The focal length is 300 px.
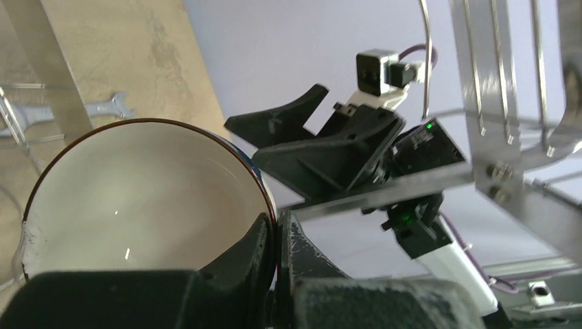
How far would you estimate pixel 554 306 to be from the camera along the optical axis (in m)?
0.690

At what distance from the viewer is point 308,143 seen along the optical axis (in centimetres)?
23.3

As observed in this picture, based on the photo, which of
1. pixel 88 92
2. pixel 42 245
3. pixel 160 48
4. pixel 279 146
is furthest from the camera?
pixel 160 48

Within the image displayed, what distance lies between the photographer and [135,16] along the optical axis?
1.426ft

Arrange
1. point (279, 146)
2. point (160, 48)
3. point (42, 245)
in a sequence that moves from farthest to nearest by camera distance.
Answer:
point (160, 48) → point (279, 146) → point (42, 245)

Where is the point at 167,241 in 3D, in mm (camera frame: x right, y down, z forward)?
(-67, 39, 153)

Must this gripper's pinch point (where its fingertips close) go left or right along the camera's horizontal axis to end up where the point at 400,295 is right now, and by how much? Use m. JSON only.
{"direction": "right", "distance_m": 0.019}

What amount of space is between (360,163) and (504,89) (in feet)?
0.354

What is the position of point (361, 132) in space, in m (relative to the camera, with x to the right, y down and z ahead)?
(0.053, -0.028, 0.238)

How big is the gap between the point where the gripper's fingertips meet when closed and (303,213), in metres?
0.099

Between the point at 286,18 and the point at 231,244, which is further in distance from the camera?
the point at 286,18

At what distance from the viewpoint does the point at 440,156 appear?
30.4 centimetres

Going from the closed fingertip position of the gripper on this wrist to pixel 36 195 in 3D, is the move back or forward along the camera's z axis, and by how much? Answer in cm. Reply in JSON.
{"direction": "back", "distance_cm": 1.9}

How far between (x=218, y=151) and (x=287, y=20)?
0.560 m

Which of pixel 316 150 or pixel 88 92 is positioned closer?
pixel 316 150

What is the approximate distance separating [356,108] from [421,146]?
80 mm

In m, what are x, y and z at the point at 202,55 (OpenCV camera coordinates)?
(-0.200, -0.240, 0.630)

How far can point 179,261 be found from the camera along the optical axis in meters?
0.153

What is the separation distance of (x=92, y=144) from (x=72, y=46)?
10.45 inches

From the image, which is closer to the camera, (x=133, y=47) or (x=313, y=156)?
(x=313, y=156)

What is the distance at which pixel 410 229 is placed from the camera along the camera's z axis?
352 millimetres

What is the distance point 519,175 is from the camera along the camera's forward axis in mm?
181

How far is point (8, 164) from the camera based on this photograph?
0.764 feet

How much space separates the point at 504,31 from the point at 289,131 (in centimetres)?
21.3

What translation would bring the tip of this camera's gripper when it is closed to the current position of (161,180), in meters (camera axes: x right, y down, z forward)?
(-0.060, -0.018, 0.000)

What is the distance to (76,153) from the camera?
0.130 m

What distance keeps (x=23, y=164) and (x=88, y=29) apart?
7.44 inches
